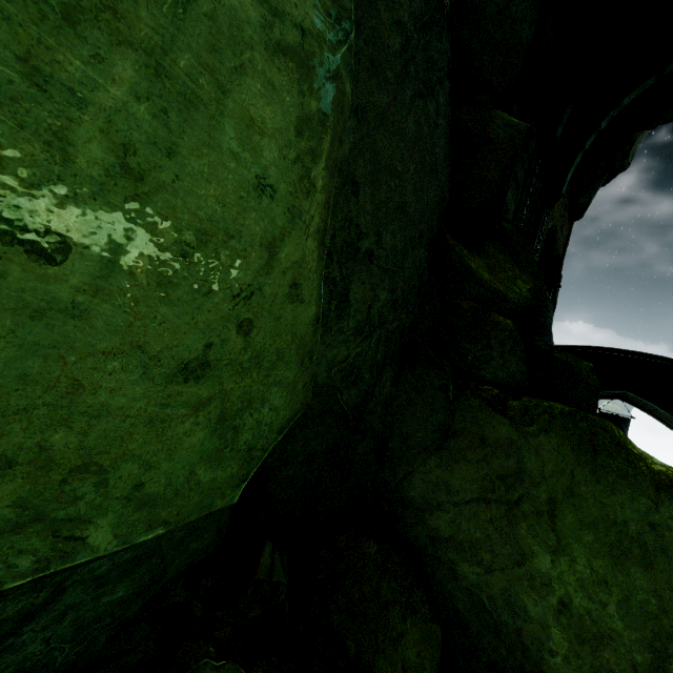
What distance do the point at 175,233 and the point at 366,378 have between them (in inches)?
113

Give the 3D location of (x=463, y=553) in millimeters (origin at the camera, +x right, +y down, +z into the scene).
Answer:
(1255, 2151, 3334)

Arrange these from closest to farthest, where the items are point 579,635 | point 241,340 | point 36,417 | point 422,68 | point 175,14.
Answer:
point 175,14, point 36,417, point 241,340, point 579,635, point 422,68

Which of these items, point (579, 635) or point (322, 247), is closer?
point (322, 247)

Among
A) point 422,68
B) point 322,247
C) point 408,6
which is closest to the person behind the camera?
point 322,247

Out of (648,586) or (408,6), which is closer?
(648,586)

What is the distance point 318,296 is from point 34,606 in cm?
233

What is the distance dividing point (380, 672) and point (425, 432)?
2.11m

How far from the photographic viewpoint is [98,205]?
110 centimetres

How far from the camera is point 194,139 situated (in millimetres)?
1229

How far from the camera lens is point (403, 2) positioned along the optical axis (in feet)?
10.8

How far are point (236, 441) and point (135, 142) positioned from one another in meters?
1.47

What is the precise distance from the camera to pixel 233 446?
74.5 inches

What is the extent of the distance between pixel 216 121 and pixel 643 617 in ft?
15.7

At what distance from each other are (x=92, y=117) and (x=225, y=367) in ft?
3.53

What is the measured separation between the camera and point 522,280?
21.5ft

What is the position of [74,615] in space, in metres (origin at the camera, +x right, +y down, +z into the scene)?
(-1.61, 1.71, 2.06)

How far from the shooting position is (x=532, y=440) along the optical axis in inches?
144

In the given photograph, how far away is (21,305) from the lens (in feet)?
3.45

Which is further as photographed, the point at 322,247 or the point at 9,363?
the point at 322,247

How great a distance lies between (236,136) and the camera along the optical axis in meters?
1.33

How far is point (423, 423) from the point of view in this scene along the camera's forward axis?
3951 mm

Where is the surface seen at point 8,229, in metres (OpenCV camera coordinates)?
(-0.94, -0.31, 0.97)
